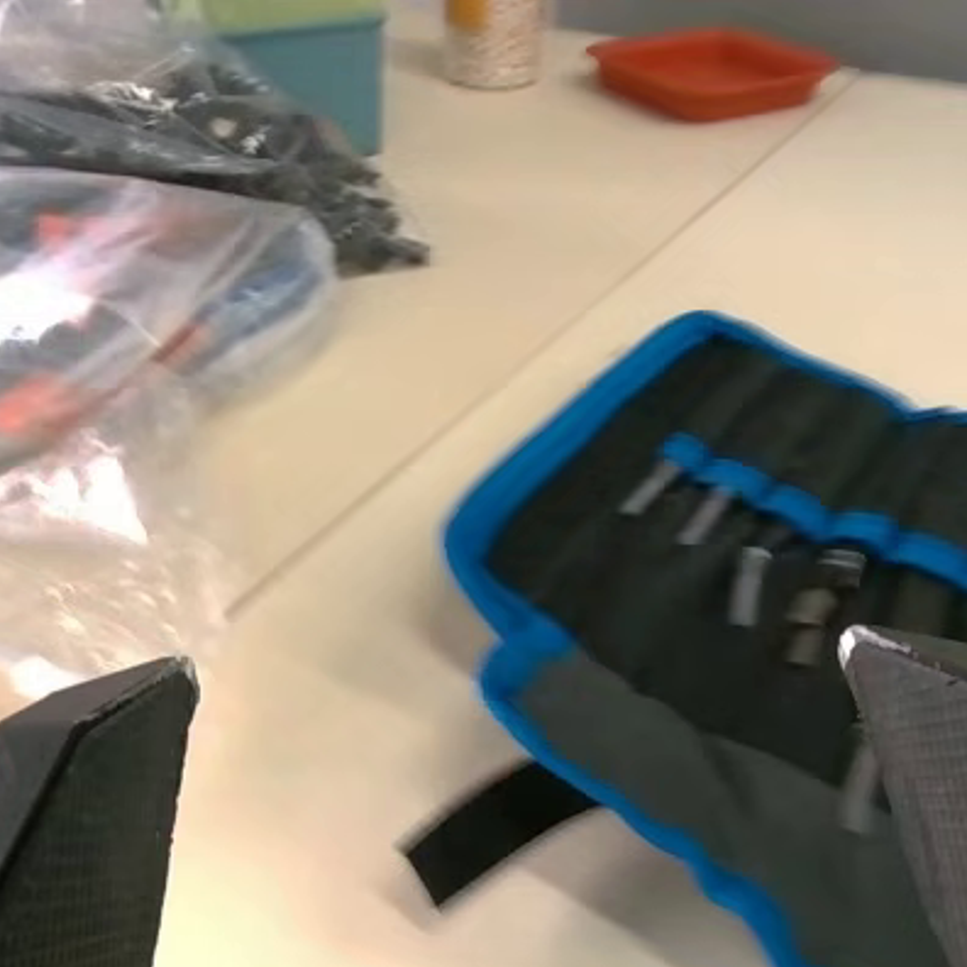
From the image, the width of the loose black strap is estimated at 0.014 metres.
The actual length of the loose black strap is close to 0.033 metres.
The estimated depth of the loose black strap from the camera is 0.179 metres.
